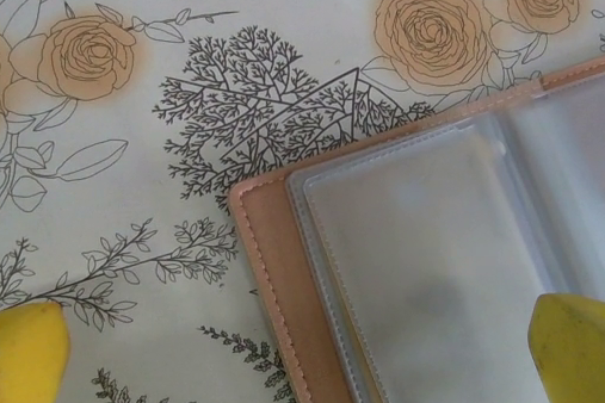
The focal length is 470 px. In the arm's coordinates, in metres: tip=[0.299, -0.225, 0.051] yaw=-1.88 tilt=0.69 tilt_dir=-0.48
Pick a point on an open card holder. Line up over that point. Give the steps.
Open card holder: pixel (464, 259)
Spot straight below the gripper: (281, 306)
Offset right in the picture ≈ 0.054 m
Offset up in the picture ≈ 0.011 m
Picture right, in the arm's axes = (cos(yaw), sin(yaw)) = (cos(-1.88), sin(-1.88)) = (-0.304, -0.953)
Picture up, in the arm's axes = (-sin(yaw), cos(yaw)) = (0.953, -0.304)
Move = offset right * picture right + offset up * picture up = 0.054 * (-0.304, -0.953) + 0.011 * (0.953, -0.304) = (-0.006, -0.055) m
Target = tip + move = (0.299, -0.225) + (-0.006, -0.055) = (0.293, -0.280) m
Distance to move = sqrt((-0.006)^2 + (-0.055)^2) = 0.055 m
Lined up before the move (within 0.02 m)? 0.055 >= 0.02, so no
